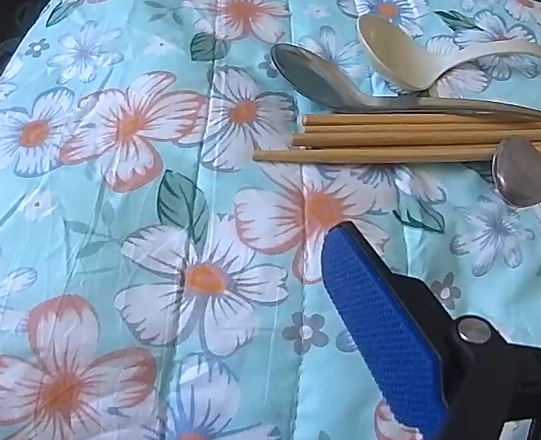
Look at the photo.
> Camera distance of the point at 511,83?
289 mm
> Could you tell me how far apart the point at 540,181 and the point at 116,262 really are?
218 mm
> The point at 511,83 is how far from the point at 22,203?
297 mm
> Need depth of the point at 116,262 from the camera.
202 mm
